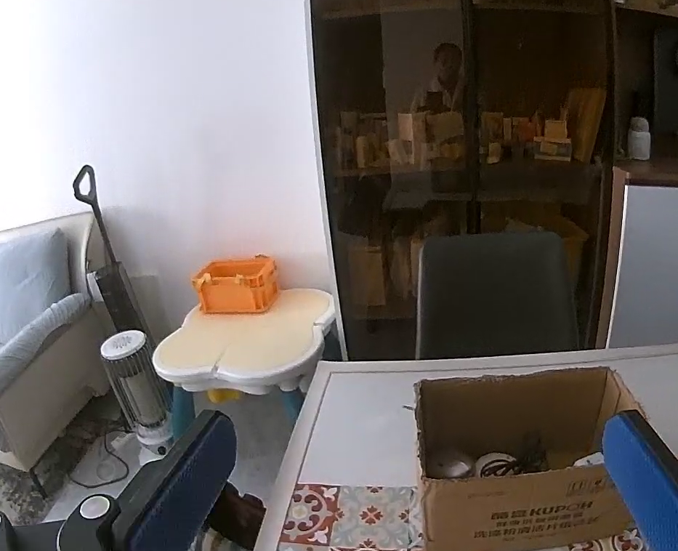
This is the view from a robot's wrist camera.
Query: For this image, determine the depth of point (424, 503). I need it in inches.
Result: 14.4 inches
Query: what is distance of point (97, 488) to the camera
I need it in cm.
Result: 144.3 centimeters
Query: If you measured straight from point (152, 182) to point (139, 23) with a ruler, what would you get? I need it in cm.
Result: 68.1 centimeters
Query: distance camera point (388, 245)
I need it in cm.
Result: 139.7 centimeters
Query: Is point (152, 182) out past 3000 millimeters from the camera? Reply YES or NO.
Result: NO
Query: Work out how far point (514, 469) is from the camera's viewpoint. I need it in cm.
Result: 45.1 centimeters
